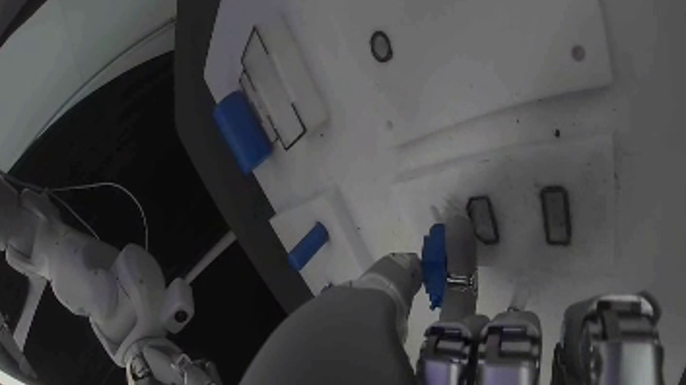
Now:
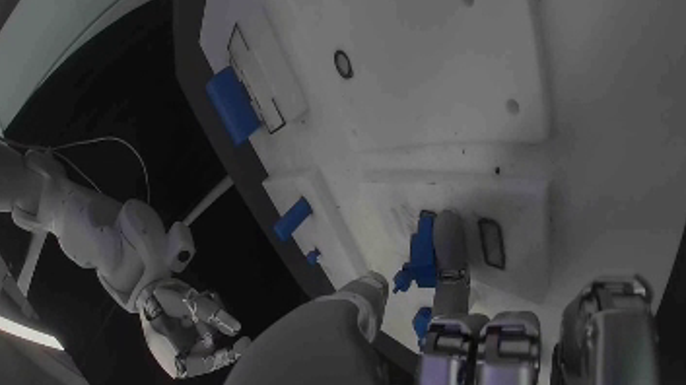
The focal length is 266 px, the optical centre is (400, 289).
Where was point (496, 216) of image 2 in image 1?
[561, 182]
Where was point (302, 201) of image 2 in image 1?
[317, 227]
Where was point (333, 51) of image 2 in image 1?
[369, 35]
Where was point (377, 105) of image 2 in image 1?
[421, 84]
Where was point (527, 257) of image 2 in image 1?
[595, 222]
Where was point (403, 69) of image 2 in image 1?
[454, 35]
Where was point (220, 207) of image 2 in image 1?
[220, 266]
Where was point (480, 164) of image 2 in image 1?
[538, 130]
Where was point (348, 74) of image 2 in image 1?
[387, 57]
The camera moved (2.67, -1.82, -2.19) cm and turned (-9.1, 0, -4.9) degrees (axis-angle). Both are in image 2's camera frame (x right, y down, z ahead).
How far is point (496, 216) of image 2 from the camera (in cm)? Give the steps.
Match in image 1: (561, 182)
Lens distortion: too large to triangulate
Depth ≈ 10.8 cm
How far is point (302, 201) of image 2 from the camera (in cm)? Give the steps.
Match in image 1: (317, 227)
Lens distortion: too large to triangulate
Depth ≈ 23.8 cm
